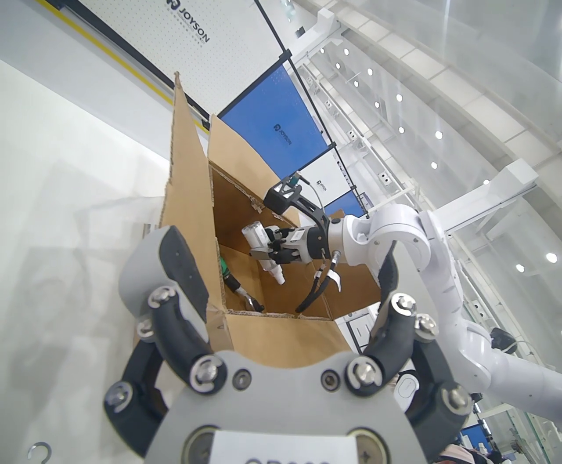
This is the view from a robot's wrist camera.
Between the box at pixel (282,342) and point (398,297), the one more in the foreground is point (398,297).
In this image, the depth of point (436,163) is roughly 5974 millimeters.
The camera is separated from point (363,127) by 6838 millimeters.
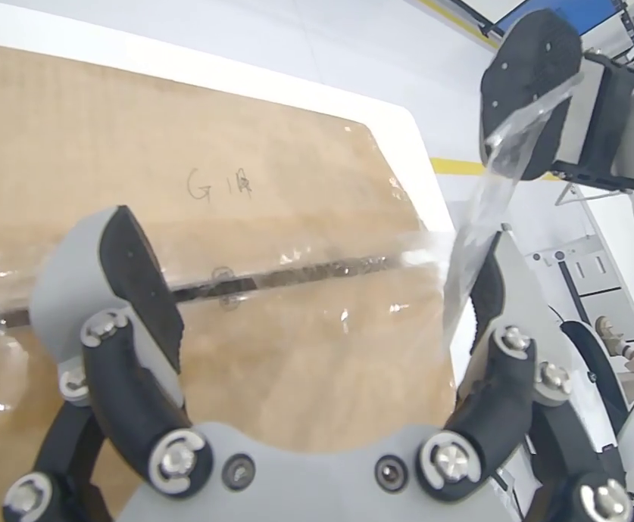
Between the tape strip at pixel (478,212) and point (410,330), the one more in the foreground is the tape strip at pixel (478,212).
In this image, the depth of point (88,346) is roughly 77 millimeters.
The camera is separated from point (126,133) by 158 millimeters.
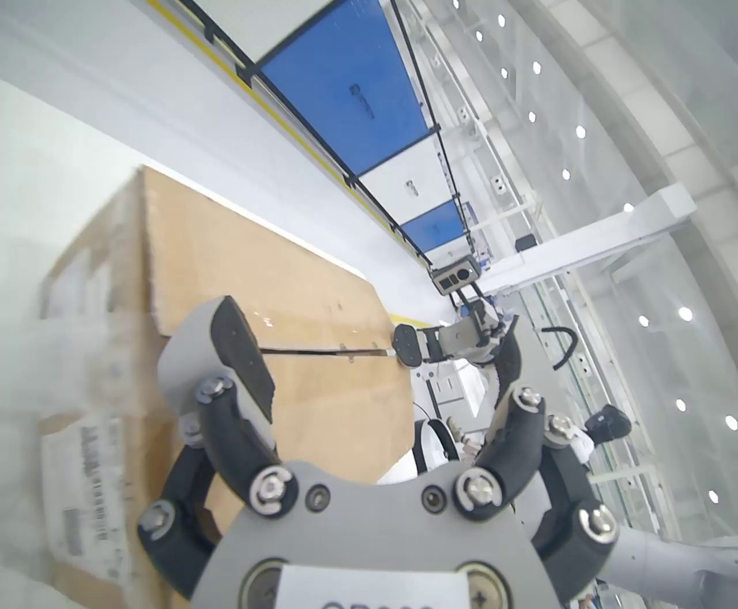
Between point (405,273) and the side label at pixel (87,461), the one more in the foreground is the side label at pixel (87,461).
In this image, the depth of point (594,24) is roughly 4235 millimeters.
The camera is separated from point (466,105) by 5611 millimeters.
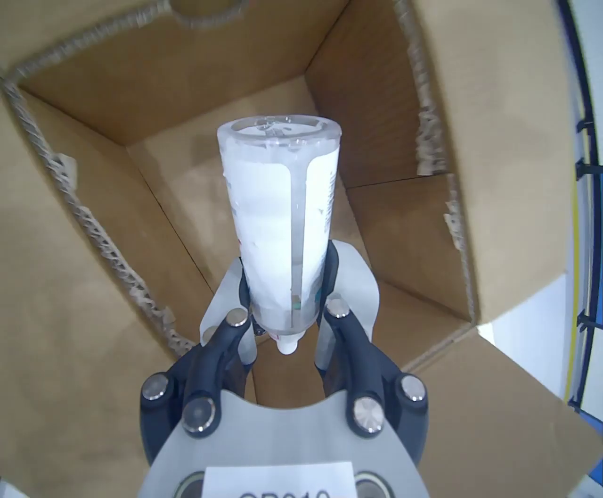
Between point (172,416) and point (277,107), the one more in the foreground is point (172,416).
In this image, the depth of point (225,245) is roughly 278 millimeters.
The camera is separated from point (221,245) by 277 millimeters.
